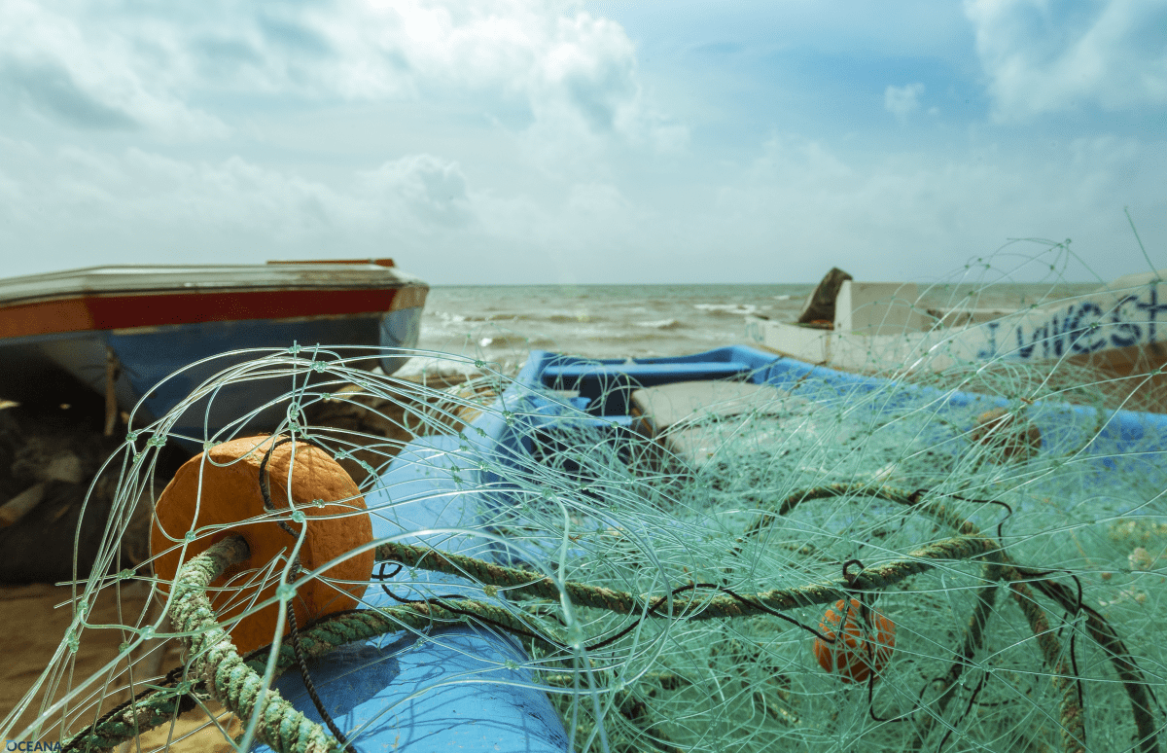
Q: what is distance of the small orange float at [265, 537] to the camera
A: 396 millimetres
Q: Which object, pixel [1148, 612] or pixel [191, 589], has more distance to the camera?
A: pixel [1148, 612]
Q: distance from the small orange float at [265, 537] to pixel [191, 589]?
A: 64 millimetres
